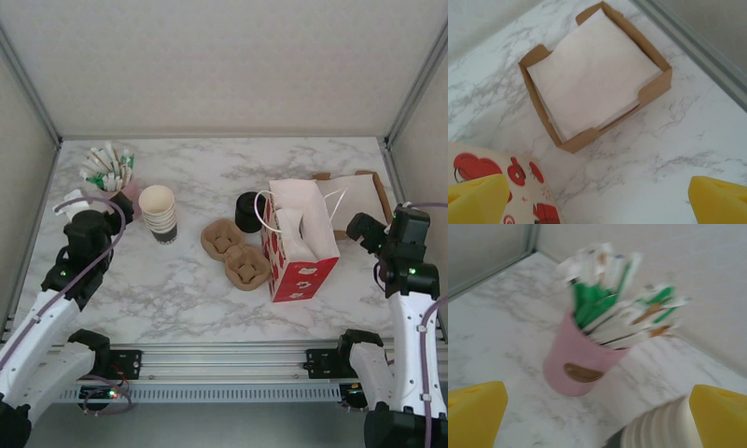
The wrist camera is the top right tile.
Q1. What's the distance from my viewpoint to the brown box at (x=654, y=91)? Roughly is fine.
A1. 28 centimetres

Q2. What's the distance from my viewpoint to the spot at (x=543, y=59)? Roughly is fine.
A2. 38 centimetres

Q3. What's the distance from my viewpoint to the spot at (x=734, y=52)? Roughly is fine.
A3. 31 centimetres

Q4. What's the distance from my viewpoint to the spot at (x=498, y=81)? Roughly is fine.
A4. 44 centimetres

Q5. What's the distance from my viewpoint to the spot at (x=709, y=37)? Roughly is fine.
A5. 34 centimetres

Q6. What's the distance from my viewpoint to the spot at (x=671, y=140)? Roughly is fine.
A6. 28 centimetres

